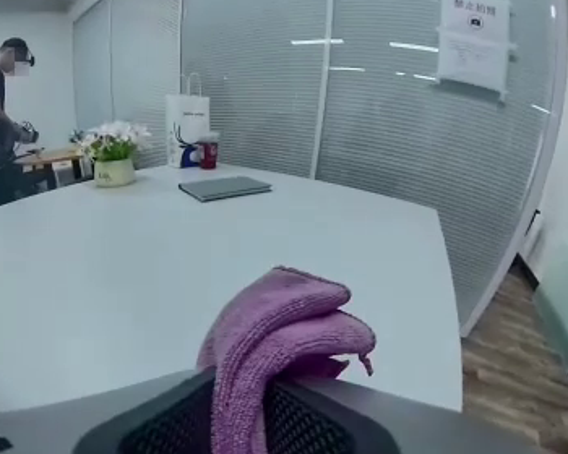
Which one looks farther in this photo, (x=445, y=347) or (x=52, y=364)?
(x=445, y=347)

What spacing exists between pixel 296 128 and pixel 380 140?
447 mm

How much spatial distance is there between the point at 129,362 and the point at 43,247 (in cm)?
30.9

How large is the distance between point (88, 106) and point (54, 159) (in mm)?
1228

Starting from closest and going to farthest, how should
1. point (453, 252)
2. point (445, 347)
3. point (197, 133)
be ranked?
point (445, 347)
point (197, 133)
point (453, 252)

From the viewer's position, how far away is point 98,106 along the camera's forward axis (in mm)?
2048

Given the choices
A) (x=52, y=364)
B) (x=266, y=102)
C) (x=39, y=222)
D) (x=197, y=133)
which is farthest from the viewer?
(x=266, y=102)

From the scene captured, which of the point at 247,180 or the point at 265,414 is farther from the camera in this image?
the point at 247,180

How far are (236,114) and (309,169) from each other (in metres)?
0.585

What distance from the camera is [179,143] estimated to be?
864mm

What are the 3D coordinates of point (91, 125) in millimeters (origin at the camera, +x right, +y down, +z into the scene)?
(-2112, -1225, 2188)

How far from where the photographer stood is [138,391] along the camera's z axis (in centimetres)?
6.4

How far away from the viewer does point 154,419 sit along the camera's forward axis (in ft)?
0.169

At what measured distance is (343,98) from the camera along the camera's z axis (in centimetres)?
117.9

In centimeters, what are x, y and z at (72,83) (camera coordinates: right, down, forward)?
(-249.1, -188.1, 214.7)

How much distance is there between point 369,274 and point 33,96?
3663 millimetres

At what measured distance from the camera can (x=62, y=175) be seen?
1822 millimetres

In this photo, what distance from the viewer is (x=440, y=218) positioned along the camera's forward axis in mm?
1159

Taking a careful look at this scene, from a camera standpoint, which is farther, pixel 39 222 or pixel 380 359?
pixel 39 222

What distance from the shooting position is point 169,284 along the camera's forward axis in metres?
0.256

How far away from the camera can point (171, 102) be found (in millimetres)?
815

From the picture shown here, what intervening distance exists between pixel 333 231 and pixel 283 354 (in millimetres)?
385

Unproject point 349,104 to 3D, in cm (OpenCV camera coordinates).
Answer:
(33.5, -60.6, 117.7)
